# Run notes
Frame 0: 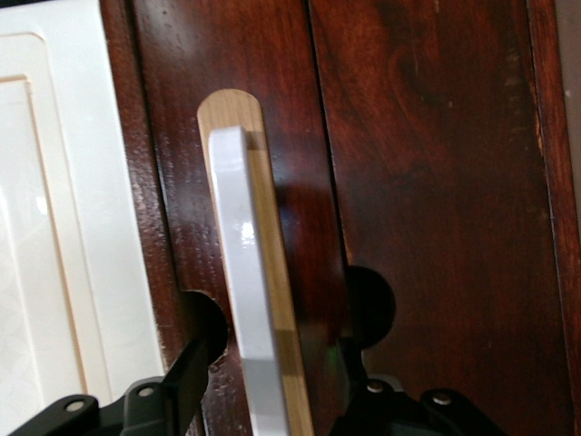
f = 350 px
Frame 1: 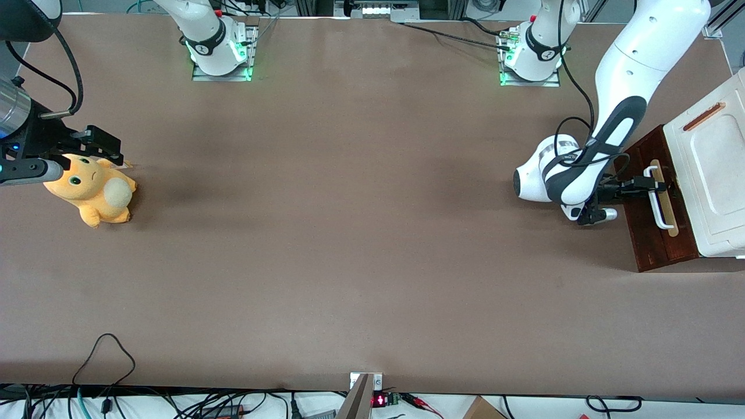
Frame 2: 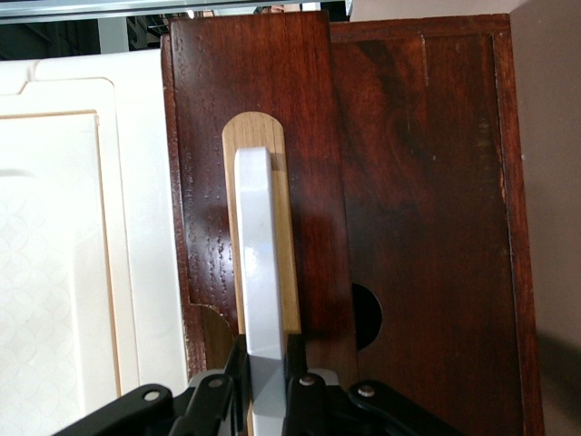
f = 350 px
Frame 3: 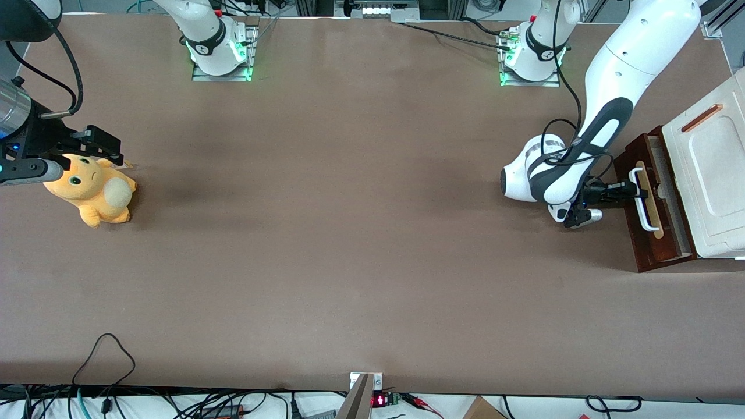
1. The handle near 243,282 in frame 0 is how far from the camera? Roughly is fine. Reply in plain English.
14 cm.
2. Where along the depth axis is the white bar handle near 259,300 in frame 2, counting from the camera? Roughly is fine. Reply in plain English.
The camera is 13 cm from the white bar handle near 259,300 in frame 2.
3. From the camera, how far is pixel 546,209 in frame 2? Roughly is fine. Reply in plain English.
About 19 cm.
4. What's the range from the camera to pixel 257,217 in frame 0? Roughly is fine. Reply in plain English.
Pixel 257,217 in frame 0 sits about 14 cm away.
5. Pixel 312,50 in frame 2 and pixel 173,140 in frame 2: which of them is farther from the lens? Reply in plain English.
My answer is pixel 173,140 in frame 2.
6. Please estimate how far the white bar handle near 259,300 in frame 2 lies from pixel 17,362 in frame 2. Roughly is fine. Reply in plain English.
Looks like 18 cm.
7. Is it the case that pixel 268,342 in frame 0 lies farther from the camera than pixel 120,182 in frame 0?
no
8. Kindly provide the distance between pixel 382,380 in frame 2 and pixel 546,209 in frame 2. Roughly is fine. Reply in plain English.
Around 13 cm, point to point.
